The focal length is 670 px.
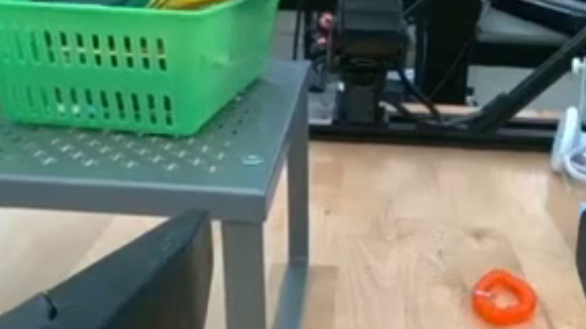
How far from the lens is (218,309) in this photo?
0.450m

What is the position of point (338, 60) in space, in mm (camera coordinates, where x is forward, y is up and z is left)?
(752, 119, -52)

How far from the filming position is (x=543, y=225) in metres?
0.572

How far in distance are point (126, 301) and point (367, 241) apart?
1.557 ft

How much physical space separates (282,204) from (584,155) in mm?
323

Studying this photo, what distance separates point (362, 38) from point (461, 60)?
0.443 metres

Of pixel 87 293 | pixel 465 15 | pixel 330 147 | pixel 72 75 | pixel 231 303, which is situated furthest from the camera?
pixel 465 15

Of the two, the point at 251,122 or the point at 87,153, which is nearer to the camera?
the point at 87,153

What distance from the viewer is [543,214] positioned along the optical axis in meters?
0.590

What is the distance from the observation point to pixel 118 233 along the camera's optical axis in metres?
0.547

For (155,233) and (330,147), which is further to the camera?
(330,147)

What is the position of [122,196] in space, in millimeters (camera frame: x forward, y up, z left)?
(247, -11, 61)

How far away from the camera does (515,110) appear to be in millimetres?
772

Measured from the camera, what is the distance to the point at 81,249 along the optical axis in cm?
52.2

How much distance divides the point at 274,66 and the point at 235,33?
0.351 feet

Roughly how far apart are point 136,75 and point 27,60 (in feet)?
0.168

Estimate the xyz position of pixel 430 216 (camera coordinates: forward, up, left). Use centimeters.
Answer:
(58.4, -4.6, -12.2)

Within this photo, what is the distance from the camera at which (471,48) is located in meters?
1.120

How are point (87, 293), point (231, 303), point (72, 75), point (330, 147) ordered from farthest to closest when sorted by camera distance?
point (330, 147) > point (72, 75) > point (231, 303) > point (87, 293)

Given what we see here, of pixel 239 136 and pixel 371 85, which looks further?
pixel 371 85

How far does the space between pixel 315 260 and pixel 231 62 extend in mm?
224

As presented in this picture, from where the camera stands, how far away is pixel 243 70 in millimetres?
357

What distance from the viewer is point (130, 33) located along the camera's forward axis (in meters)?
0.284
